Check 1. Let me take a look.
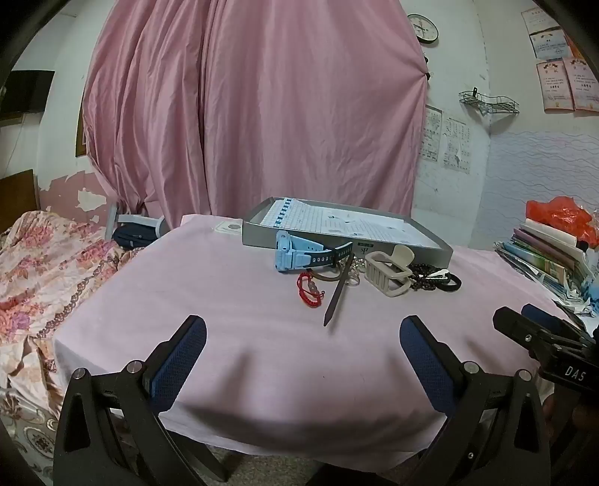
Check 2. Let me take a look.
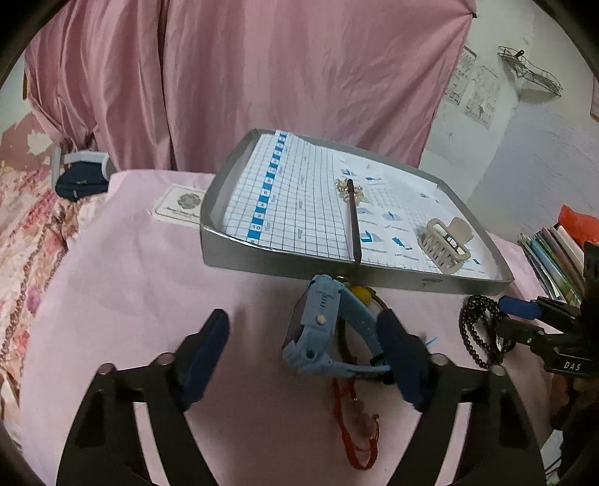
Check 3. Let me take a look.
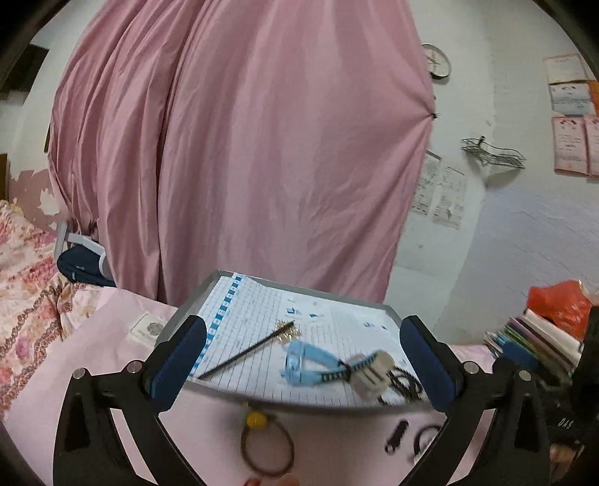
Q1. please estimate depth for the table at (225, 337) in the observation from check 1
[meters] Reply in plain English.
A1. Close to 0.164 meters.

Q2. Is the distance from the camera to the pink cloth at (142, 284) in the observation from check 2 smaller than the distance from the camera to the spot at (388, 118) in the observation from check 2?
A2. Yes.

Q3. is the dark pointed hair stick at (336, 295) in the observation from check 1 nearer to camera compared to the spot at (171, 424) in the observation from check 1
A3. No.

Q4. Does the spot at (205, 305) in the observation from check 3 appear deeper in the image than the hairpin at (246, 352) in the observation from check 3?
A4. Yes.

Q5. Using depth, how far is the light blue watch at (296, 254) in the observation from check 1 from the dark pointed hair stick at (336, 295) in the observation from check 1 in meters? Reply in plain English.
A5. roughly 0.063 meters

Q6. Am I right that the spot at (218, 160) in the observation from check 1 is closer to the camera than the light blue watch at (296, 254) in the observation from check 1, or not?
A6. No.

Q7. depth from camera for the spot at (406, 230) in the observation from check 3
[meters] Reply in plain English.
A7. Maybe 0.907 meters.

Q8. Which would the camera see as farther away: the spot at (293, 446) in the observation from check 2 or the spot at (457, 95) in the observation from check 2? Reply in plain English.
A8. Probably the spot at (457, 95) in the observation from check 2.

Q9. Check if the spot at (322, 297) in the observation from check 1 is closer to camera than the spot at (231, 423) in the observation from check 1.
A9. No.

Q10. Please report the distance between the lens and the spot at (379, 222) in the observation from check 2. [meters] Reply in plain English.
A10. 0.247 meters, roughly.

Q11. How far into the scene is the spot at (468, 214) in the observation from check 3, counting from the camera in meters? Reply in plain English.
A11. Depth: 0.900 meters.

